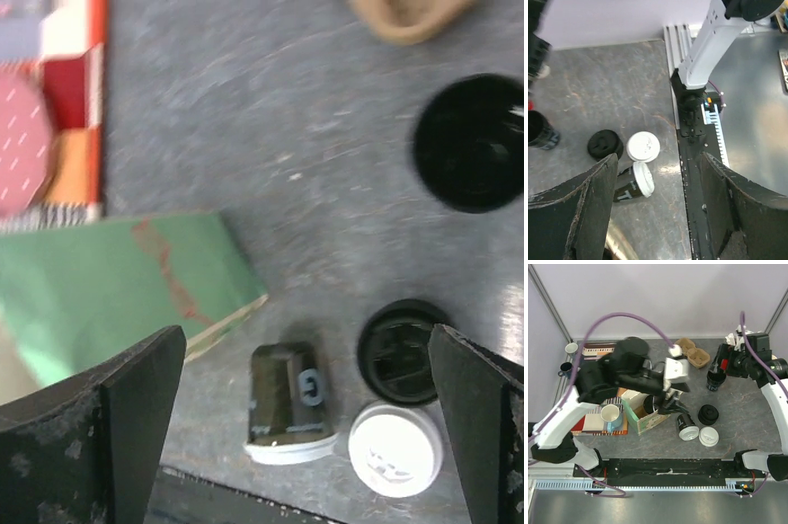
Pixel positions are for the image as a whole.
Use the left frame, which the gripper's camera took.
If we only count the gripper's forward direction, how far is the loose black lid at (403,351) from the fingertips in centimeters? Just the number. 10.7
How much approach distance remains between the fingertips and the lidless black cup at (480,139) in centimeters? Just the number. 23.5
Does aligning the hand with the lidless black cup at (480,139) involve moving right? Yes.
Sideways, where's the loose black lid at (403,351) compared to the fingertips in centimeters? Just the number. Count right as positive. 7.8
